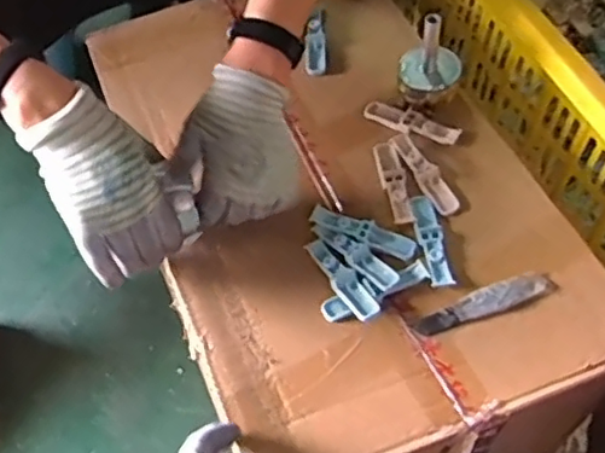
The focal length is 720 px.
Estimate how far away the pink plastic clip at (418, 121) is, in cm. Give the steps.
Edges: (364, 109), (460, 137)
True size across the view: about 10.0 cm
Size in pixels = sqrt((460 - 364)^2 + (137 - 109)^2) = 100 px
Distance from the camera = focal length * true size / size in pixels = 720 * 10.0 / 100 = 72.0 cm
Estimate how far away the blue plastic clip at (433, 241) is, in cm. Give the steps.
Edges: (419, 195), (443, 287)
True size across the view: about 8.5 cm
Size in pixels = sqrt((443 - 419)^2 + (287 - 195)^2) = 95 px
Distance from the camera = focal length * true size / size in pixels = 720 * 8.5 / 95 = 64.4 cm
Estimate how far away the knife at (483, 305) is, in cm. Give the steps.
Edges: (411, 326), (552, 282)
True size across the view: about 12.8 cm
Size in pixels = sqrt((552 - 411)^2 + (326 - 282)^2) = 148 px
Distance from the camera = focal length * true size / size in pixels = 720 * 12.8 / 148 = 62.3 cm
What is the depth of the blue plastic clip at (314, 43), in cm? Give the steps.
Edges: (316, 11), (316, 77)
True size across the view: about 7.3 cm
Size in pixels = 77 - 11 = 66 px
Distance from the camera = focal length * true size / size in pixels = 720 * 7.3 / 66 = 79.6 cm
